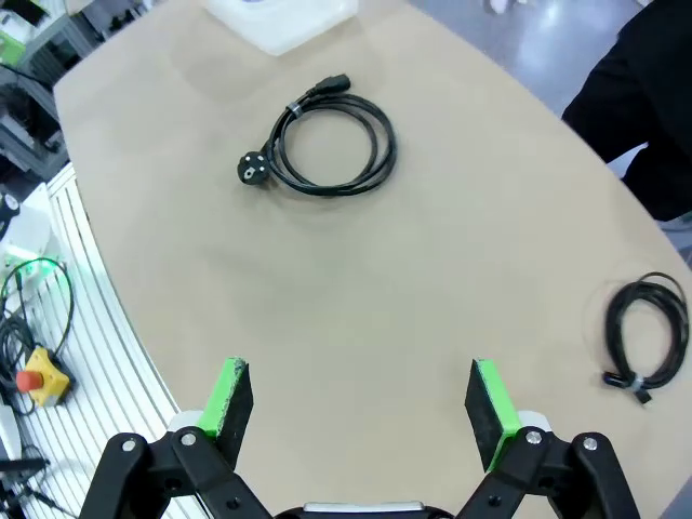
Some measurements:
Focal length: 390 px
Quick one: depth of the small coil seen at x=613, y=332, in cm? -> 36 cm
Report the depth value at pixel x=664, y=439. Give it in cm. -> 32 cm
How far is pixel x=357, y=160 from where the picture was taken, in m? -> 0.46 m
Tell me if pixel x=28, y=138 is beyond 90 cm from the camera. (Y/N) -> Y
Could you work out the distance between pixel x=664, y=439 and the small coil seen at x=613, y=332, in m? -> 0.16 m
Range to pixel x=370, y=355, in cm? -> 39 cm
